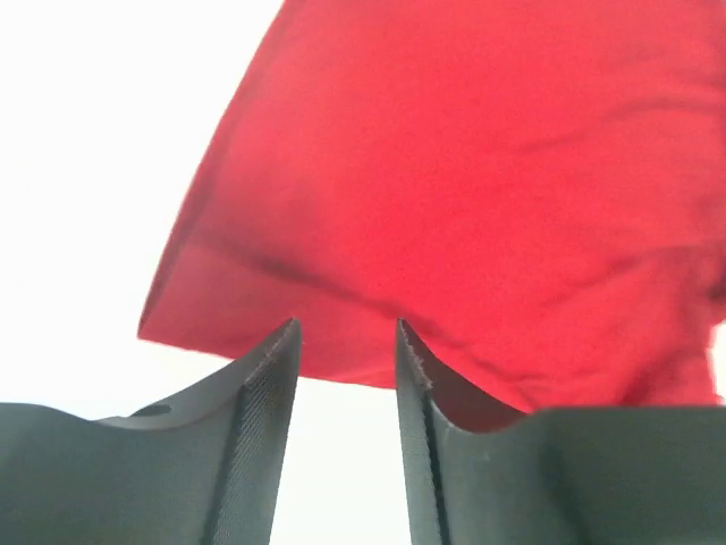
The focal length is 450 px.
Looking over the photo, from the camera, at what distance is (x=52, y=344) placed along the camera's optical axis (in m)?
0.195

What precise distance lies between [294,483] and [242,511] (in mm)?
214

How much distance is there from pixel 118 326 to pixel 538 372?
306 mm

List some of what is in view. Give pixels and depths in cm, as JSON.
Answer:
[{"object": "red cloth", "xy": [488, 170], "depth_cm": 28.5}]

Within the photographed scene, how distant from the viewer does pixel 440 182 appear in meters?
0.272

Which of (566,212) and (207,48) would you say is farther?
(566,212)

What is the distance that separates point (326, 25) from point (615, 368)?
1.278ft

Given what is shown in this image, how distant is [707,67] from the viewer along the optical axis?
0.375 meters

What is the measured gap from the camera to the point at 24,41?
167mm

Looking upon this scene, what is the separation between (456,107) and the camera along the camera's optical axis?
0.267 meters

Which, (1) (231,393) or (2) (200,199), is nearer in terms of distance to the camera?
(1) (231,393)

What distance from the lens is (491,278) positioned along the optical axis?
309 millimetres

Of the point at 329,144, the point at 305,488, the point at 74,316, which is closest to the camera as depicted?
the point at 74,316

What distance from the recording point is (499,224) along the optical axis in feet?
0.984

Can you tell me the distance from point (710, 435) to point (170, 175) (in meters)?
0.212

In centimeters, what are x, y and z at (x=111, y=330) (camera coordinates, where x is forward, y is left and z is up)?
(20.5, 11.7, -2.5)

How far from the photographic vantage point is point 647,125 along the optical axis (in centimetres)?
34.8

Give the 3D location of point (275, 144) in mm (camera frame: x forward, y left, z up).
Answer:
(221, 44, 66)
